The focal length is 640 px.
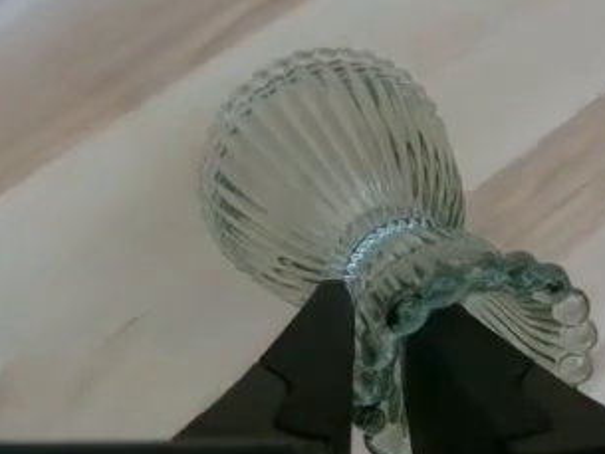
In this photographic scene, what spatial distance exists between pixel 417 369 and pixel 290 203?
63 millimetres

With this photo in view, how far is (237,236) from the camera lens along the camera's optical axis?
150 mm

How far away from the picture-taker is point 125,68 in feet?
0.61

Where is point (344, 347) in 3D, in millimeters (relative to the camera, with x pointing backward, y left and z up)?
(-80, -5, -15)

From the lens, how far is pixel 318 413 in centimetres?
6.4

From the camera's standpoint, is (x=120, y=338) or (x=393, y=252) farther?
(x=120, y=338)

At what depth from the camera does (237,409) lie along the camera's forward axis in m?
0.07

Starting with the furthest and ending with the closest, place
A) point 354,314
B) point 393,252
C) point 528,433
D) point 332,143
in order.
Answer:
point 332,143 → point 393,252 → point 354,314 → point 528,433

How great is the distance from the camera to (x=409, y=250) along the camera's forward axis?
11.5cm

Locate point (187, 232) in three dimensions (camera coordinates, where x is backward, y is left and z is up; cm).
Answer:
(-20.2, 3.6, -0.2)

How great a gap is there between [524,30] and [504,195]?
63mm

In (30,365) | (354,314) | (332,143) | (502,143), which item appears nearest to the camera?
(354,314)

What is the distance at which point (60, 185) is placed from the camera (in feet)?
0.61

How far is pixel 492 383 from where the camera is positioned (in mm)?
70

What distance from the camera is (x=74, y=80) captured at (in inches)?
7.15

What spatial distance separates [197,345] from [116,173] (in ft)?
0.20

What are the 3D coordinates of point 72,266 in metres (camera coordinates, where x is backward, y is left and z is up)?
(-0.190, 0.067, -0.011)

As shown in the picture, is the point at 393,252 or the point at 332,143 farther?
the point at 332,143

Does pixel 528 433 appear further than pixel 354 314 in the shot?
No

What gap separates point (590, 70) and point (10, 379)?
0.782ft

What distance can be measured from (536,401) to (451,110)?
0.592 feet

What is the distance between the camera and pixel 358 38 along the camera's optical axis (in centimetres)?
21.3

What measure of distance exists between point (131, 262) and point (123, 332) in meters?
0.02
